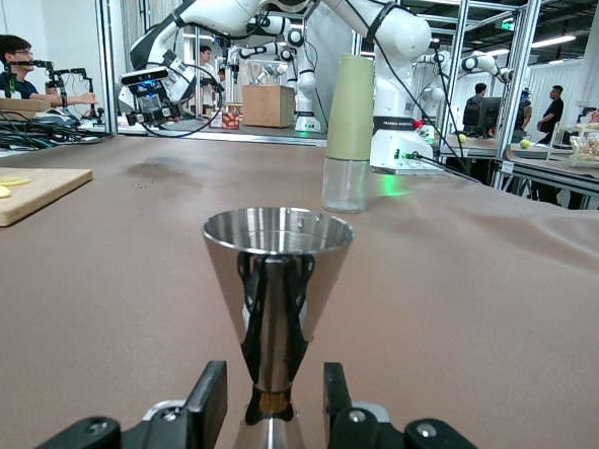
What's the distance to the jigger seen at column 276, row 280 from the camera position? 10.1 cm
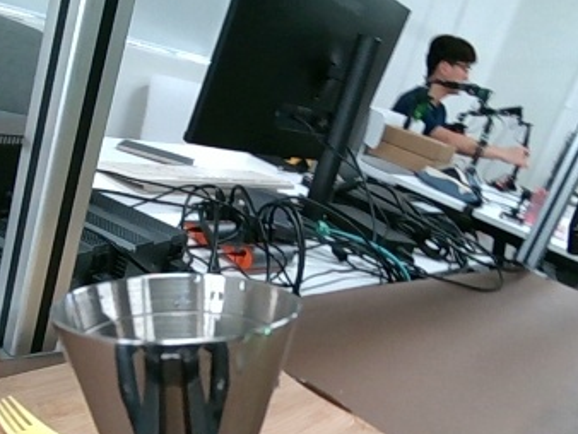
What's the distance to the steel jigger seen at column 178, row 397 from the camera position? 10.0 cm
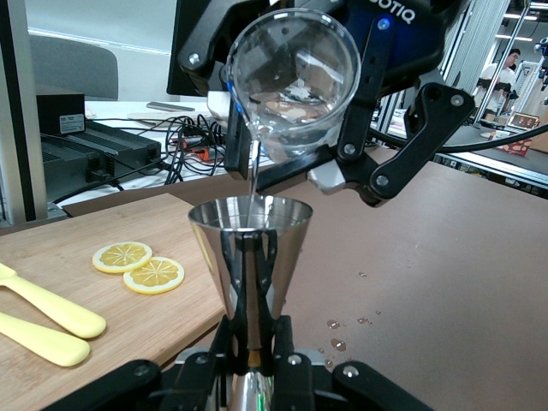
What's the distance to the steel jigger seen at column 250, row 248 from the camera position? 10.3 cm
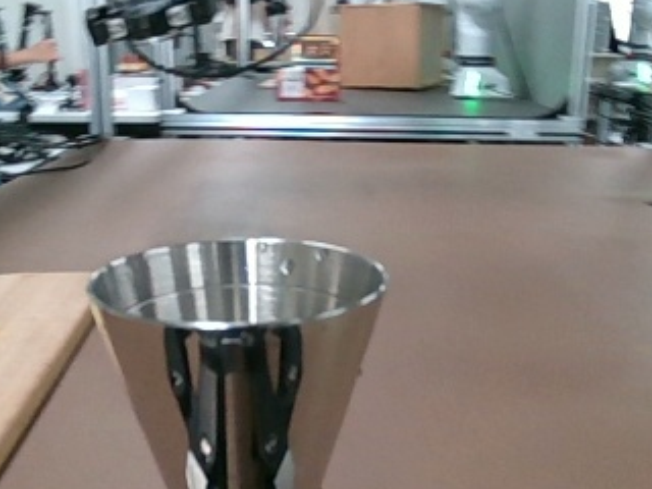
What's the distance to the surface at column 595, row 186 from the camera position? 124.9 cm
